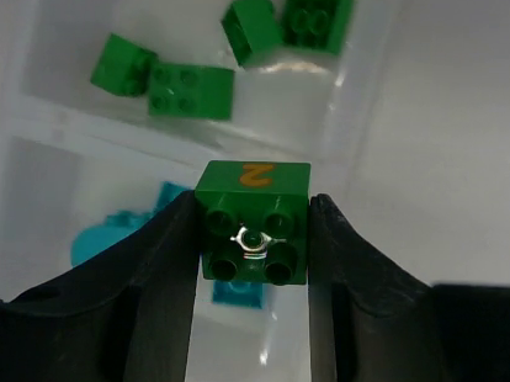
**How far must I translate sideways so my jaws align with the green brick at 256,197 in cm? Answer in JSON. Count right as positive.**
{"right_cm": 0.3}

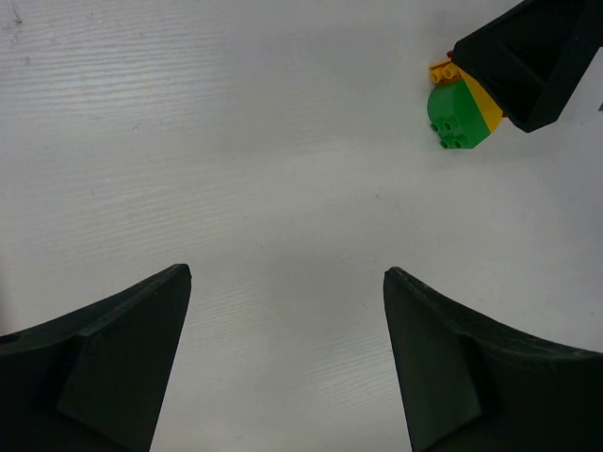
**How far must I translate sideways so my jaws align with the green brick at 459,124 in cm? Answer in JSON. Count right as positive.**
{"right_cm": 12.1}

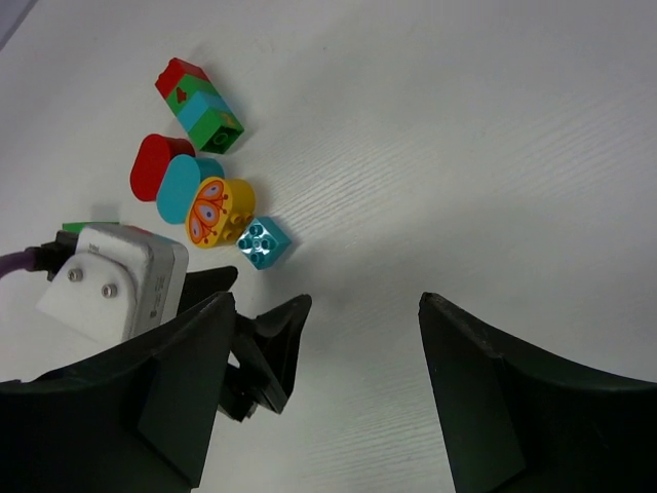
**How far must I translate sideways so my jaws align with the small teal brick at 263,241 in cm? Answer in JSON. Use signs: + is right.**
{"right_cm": -5.0}

